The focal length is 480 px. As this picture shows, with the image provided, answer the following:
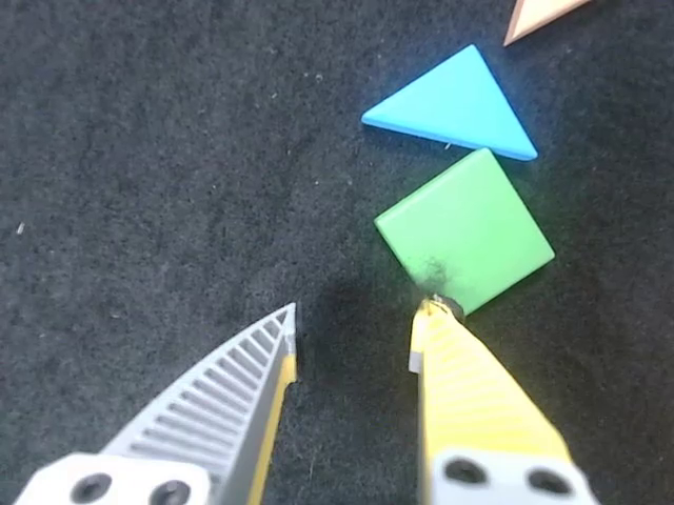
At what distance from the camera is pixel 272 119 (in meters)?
0.131

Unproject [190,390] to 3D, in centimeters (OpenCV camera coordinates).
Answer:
(-2.5, 2.7, 9.0)

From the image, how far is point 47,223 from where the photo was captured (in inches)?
5.24

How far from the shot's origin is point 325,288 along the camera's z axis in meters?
0.134

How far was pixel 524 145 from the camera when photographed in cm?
12.7

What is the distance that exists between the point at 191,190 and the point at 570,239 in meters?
0.106

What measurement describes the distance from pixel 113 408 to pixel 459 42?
14.0cm

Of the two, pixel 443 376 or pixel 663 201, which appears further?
pixel 663 201

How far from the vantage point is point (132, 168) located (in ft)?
0.432

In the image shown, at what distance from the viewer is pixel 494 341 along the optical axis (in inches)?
5.36

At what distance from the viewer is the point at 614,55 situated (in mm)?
130

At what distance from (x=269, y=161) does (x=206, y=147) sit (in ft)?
0.057

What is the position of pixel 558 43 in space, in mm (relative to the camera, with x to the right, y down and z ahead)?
(63, -55, 130)

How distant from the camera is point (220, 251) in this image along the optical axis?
133 mm

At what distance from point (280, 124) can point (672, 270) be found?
0.383 ft

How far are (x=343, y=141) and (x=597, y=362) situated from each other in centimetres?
9.5

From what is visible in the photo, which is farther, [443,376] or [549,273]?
[549,273]

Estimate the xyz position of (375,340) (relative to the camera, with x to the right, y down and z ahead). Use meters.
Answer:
(0.014, 0.027, 0.136)

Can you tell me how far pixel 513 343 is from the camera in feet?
0.446

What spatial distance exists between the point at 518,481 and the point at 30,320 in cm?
13.0
